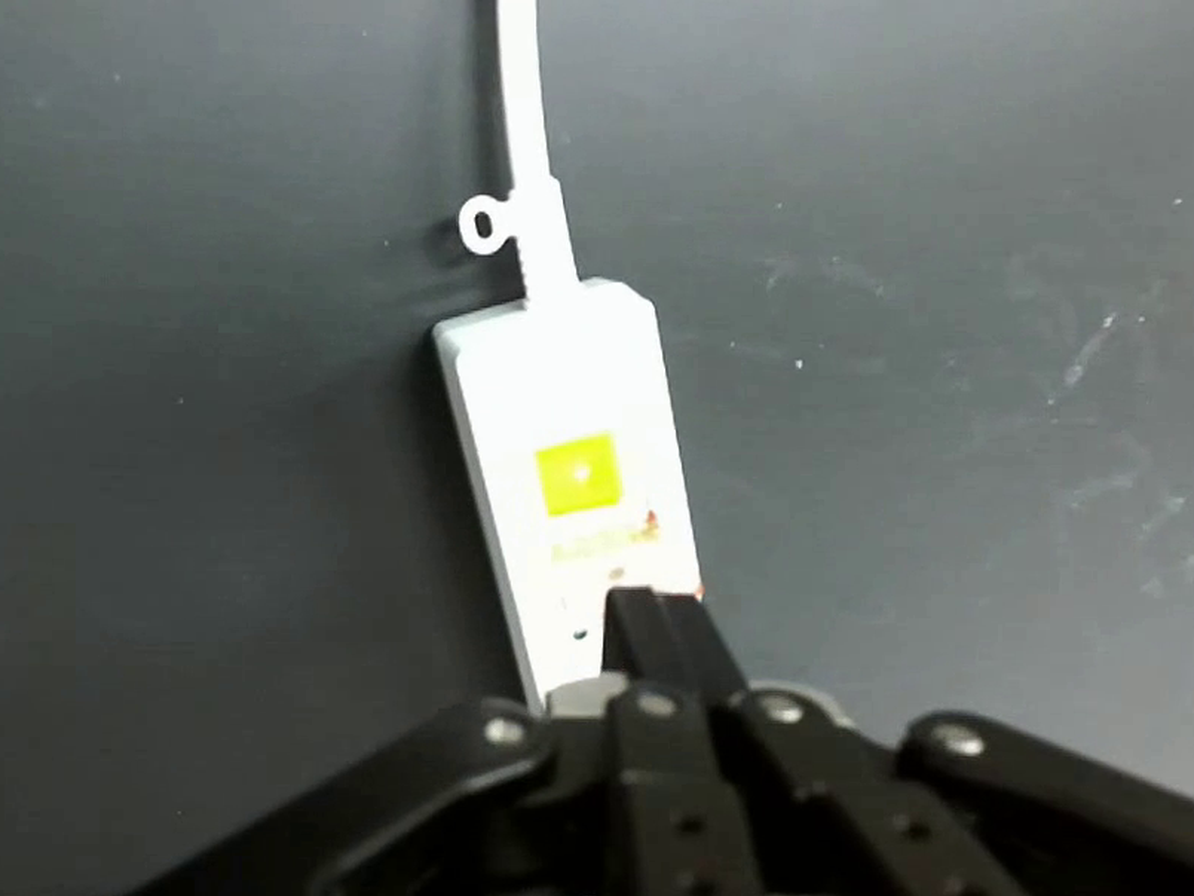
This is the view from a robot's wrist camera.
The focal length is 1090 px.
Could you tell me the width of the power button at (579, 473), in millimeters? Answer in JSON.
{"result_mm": 20}
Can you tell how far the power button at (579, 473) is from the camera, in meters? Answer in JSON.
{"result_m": 0.272}
